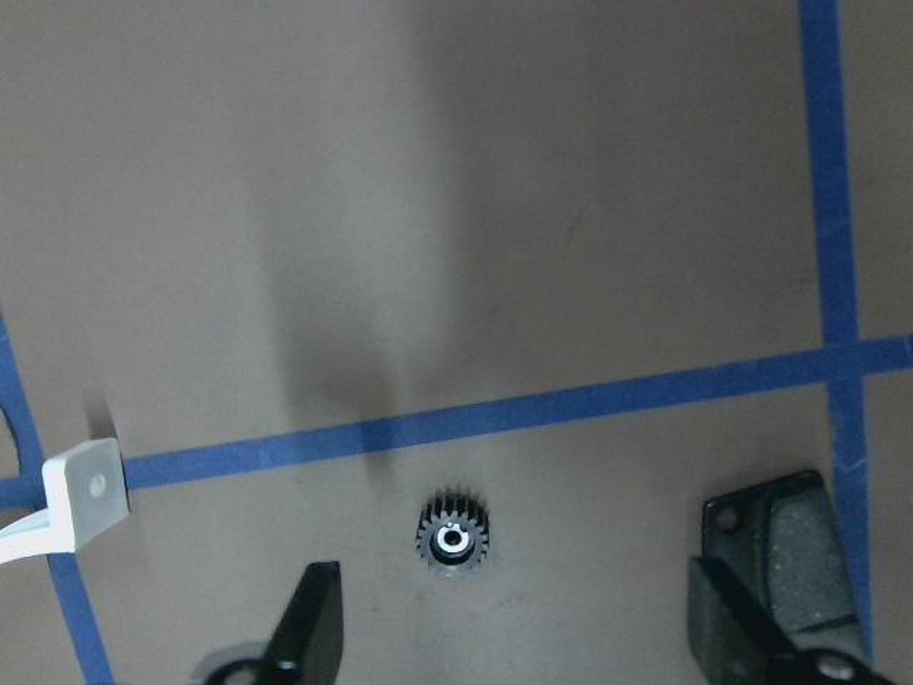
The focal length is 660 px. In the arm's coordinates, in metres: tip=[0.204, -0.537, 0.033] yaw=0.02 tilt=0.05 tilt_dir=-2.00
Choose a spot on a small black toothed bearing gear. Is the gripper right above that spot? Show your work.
Small black toothed bearing gear: at (451, 535)
Going straight down, the gripper lands at: (504, 514)
Error right in the image ≈ -0.016 m
Error up in the image ≈ -0.004 m
Image right, in the arm's axes = (cos(yaw), sin(yaw)) = (cos(0.02), sin(0.02)) = (1.000, 0.020)
Image up, in the arm's axes = (-sin(yaw), cos(yaw)) = (-0.020, 1.000)
Move = error right × image right + error up × image up = -0.016 × (1.000, 0.020) + (-0.004) × (-0.020, 1.000) = (-0.016, -0.004) m
Goal = tip + move = (0.204, -0.537) + (-0.016, -0.004) = (0.188, -0.541) m
Distance to move = √((-0.016)² + (-0.004)²) = 0.016 m
Lined up (within 0.02 m)? 0.016 < 0.02, so yes
